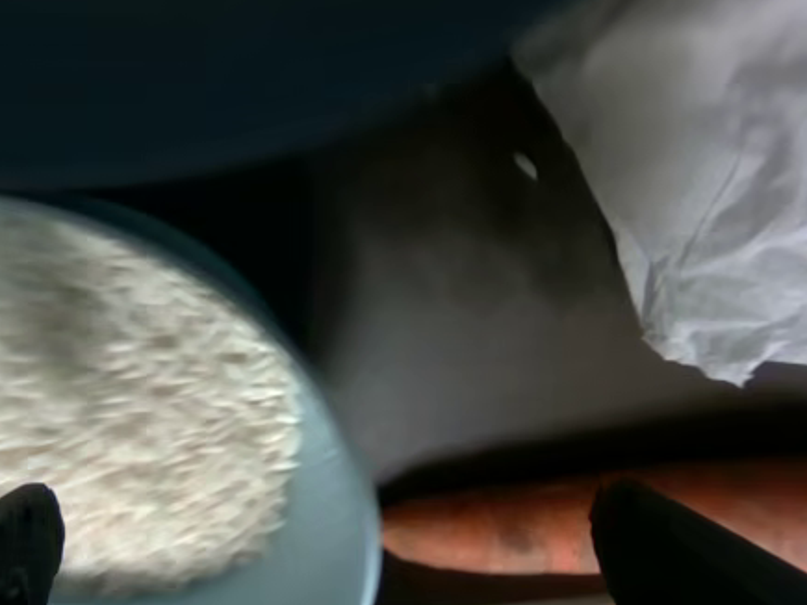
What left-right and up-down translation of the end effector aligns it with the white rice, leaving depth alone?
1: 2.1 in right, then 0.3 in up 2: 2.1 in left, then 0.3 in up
2
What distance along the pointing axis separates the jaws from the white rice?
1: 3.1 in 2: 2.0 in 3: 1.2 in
3
